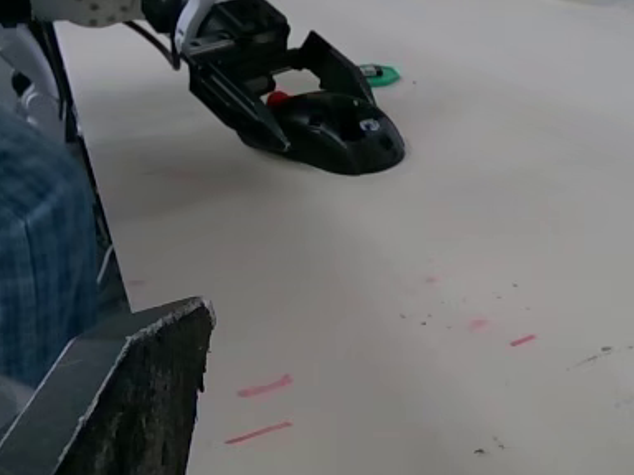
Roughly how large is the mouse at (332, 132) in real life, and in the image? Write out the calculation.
Physical size ≈ 6.9 cm
Opposite edges: (284, 132), (398, 132)
Size in the image = 398 - 284 = 114 px
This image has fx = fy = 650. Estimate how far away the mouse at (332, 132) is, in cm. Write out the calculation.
Depth = focal length × physical size / size in the image = 650 × 6.9 / 114 = 39.3 cm
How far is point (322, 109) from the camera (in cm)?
39.7
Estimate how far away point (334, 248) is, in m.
0.322
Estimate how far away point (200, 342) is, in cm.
9.8
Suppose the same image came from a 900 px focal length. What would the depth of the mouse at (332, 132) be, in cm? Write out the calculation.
Depth = focal length × physical size / size in the image = 900 × 6.9 / 114 = 54.5 cm
